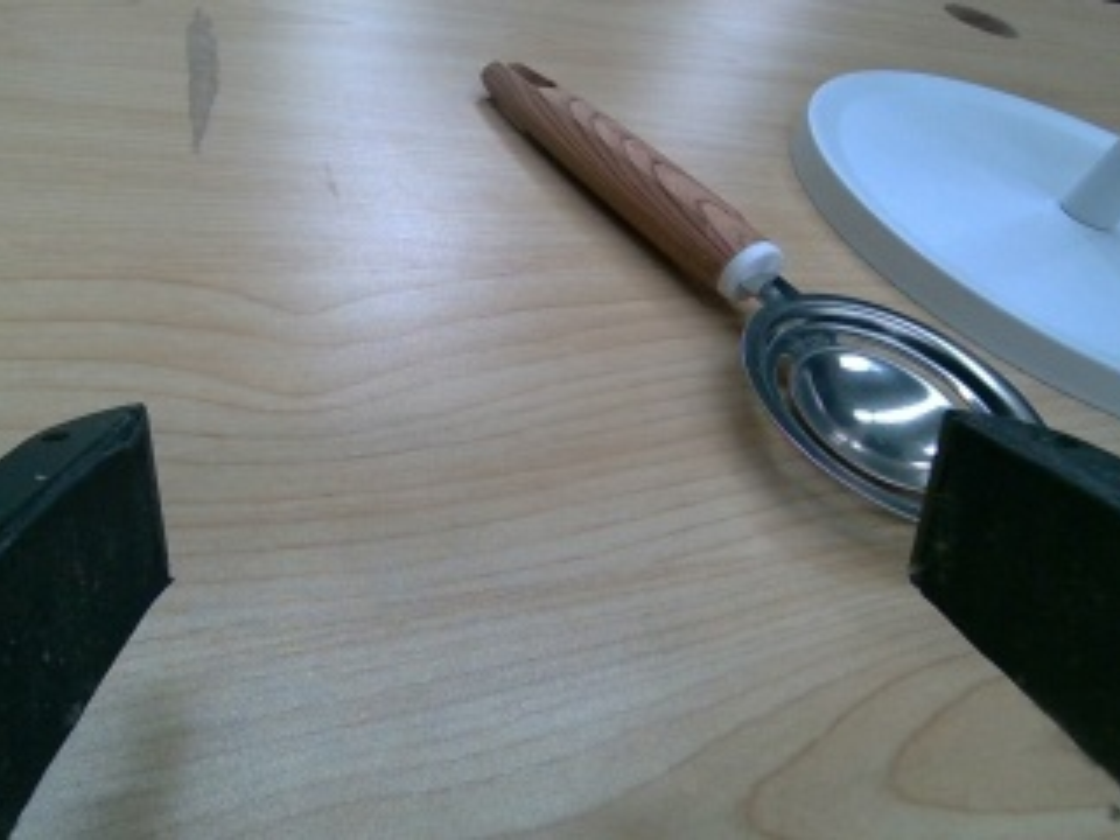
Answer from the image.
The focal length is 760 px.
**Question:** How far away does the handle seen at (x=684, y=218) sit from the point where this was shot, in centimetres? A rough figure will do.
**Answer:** about 20 centimetres

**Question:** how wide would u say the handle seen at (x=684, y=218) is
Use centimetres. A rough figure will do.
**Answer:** about 2 centimetres

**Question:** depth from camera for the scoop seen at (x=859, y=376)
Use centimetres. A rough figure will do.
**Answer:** about 18 centimetres

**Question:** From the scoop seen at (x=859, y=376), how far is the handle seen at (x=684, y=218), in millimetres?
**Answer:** about 59 millimetres

